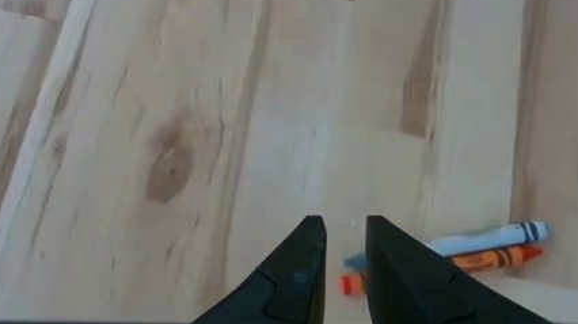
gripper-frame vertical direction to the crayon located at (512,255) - down
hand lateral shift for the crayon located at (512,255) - right 8 cm
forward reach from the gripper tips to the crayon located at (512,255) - 7 cm
